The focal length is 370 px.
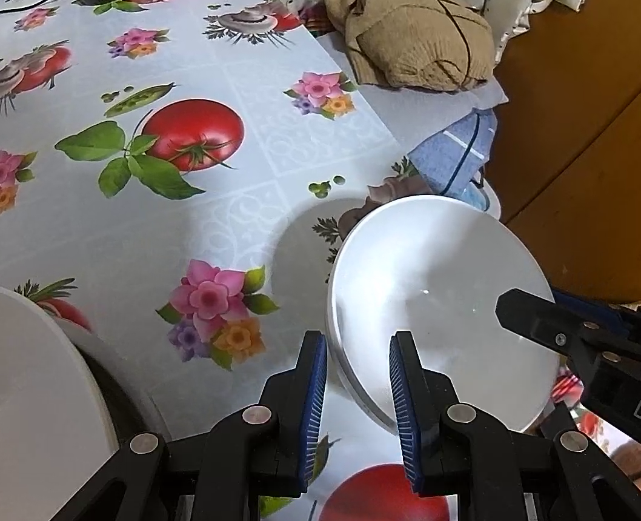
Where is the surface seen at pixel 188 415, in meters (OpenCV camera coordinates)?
(-0.061, 0.070, 0.153)

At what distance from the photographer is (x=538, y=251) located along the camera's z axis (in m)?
0.872

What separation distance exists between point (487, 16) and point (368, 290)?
2.548ft

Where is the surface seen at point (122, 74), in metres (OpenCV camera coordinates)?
(-0.159, -0.142, 0.235)

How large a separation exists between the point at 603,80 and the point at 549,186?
30.4 centimetres

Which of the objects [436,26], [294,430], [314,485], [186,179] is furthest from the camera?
[436,26]

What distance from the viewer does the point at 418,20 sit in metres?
0.442

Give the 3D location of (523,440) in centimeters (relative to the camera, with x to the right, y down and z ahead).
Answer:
(4.5, 4.2, 6.9)

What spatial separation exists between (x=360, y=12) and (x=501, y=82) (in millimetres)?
505

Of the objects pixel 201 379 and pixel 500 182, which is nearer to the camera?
pixel 201 379

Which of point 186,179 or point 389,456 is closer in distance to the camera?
point 389,456

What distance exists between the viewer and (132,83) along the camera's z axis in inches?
9.18

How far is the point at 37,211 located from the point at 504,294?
10.06 inches

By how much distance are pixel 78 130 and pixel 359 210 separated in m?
0.199

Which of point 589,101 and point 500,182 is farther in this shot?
point 500,182

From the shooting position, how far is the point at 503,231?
0.536ft

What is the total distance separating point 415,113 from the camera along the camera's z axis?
532 mm

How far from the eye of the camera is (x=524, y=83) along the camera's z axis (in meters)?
0.717

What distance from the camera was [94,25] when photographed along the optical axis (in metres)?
0.260

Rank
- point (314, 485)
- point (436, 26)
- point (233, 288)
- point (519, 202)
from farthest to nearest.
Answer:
point (519, 202) → point (436, 26) → point (233, 288) → point (314, 485)

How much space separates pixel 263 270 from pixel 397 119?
1.382 feet

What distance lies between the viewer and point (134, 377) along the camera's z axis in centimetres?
12.0

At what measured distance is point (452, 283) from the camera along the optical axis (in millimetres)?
180
